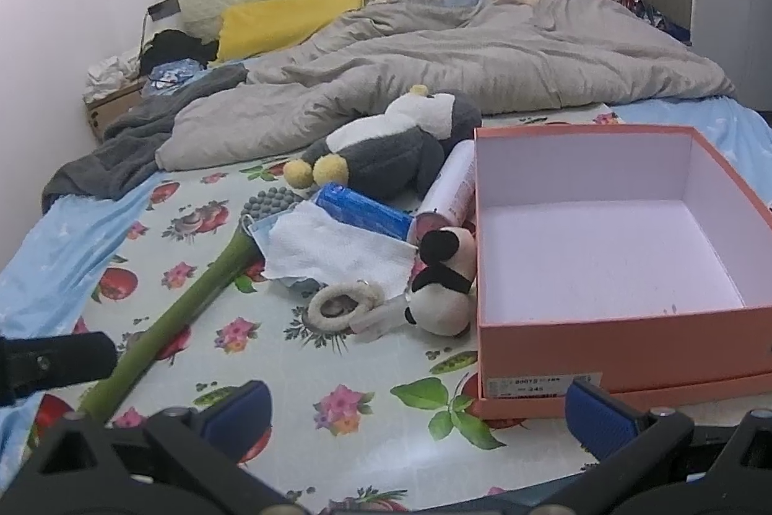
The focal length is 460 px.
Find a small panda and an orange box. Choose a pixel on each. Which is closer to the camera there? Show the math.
Small panda: pixel (441, 303), depth ≈ 43.6 cm
Orange box: pixel (633, 268), depth ≈ 50.2 cm
Comparison: 43.6 < 50.2
Answer: small panda
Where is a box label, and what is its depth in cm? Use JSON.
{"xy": [537, 385], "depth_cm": 34.7}
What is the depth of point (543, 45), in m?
0.93
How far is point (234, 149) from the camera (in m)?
0.83
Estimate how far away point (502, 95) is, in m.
0.82
